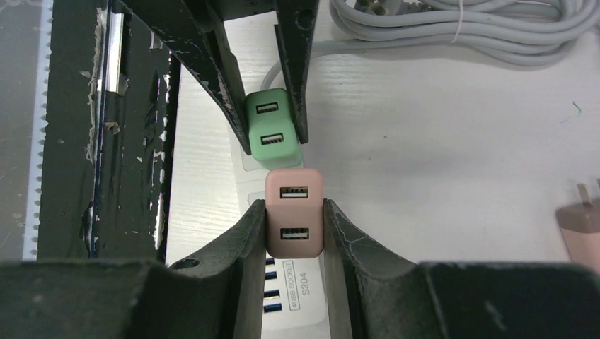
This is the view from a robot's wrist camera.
As for the point at x=493, y=318 and the point at x=178, y=108, the farther away is the point at x=178, y=108.
The additional distance from the camera to the point at x=148, y=230, beyond the point at x=211, y=54, is 12.5 cm.
In camera coordinates, the point at x=324, y=229 has a depth of 13.1 cm.
